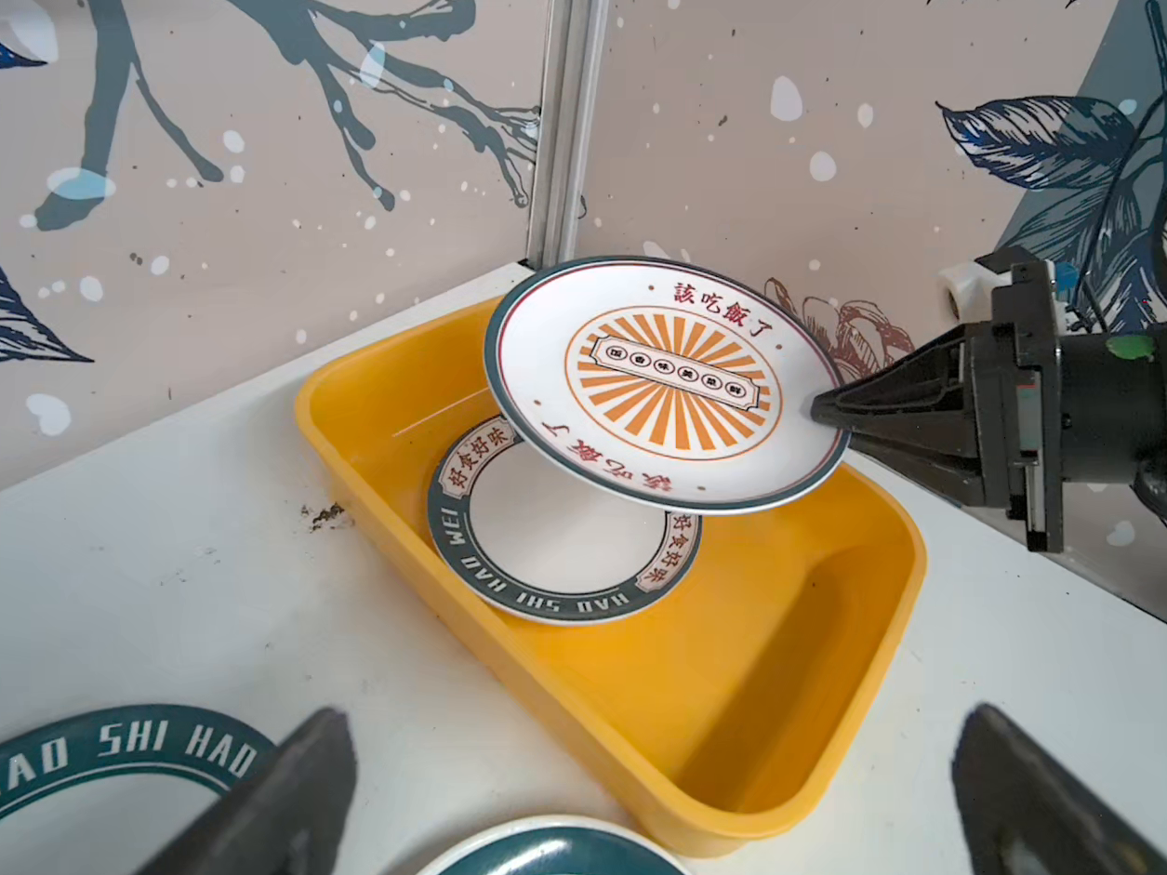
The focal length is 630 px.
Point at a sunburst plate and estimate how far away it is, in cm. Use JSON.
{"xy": [670, 382], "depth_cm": 31.3}
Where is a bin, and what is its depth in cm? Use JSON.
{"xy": [776, 699], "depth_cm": 36.6}
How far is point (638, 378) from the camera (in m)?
0.31
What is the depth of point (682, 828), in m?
0.25
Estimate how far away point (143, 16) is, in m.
0.35
